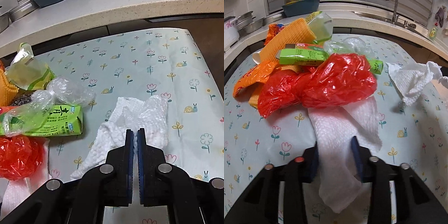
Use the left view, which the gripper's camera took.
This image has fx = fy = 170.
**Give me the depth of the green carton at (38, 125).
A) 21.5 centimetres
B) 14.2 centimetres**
A

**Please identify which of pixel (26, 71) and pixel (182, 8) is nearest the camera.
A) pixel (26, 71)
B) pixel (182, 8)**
A

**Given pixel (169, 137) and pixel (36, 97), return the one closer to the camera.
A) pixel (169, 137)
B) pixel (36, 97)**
A

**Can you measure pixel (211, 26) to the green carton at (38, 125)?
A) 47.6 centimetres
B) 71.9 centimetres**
A

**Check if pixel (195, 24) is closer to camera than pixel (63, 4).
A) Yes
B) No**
A

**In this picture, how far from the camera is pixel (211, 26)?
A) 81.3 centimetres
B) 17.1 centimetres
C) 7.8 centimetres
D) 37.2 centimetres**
D

